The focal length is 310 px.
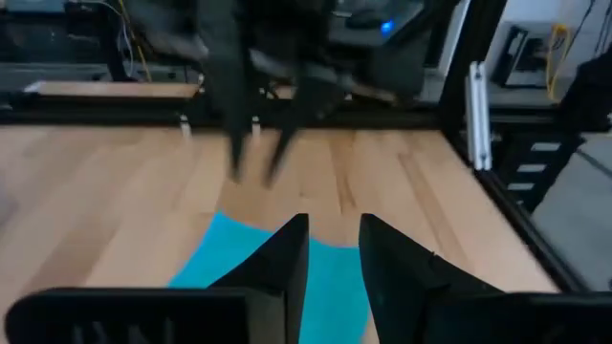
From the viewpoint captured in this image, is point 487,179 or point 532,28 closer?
point 487,179

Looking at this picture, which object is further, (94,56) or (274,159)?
(94,56)

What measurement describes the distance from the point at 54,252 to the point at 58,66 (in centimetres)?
323.7

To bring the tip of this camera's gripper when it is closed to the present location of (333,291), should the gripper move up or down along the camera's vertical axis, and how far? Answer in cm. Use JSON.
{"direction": "down", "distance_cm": 8.2}

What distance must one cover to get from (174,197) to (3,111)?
1.201 feet

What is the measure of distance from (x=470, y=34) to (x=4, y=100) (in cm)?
72.3

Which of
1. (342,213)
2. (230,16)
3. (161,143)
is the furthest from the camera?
(161,143)

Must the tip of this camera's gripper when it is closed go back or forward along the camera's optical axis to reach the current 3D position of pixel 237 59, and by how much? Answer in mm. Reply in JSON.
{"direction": "forward", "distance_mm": 75}

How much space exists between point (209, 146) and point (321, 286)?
279mm

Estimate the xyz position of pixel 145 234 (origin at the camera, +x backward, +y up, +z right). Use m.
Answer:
(-0.315, -0.061, -0.167)

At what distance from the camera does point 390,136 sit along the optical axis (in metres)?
0.50

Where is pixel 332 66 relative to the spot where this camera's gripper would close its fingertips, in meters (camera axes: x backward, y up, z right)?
(-0.086, 0.088, 0.005)

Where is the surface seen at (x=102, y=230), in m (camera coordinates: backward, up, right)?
(-0.317, -0.057, -0.213)

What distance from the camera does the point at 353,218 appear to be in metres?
0.34

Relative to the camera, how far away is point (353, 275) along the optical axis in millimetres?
281

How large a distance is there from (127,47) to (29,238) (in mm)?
1969

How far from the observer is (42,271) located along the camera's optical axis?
27.6cm

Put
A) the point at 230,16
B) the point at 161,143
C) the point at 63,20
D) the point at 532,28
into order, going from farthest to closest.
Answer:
1. the point at 532,28
2. the point at 63,20
3. the point at 161,143
4. the point at 230,16

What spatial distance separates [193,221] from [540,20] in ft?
10.27

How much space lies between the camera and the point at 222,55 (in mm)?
182

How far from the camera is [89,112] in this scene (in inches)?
19.82

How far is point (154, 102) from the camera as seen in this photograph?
53.5 cm

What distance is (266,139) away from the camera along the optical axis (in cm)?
47.7

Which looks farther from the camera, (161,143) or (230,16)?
(161,143)

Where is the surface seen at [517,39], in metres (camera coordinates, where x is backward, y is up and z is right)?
(-2.545, 1.129, 1.736)

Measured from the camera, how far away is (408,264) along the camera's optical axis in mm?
68

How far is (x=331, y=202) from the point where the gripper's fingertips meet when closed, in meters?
0.26
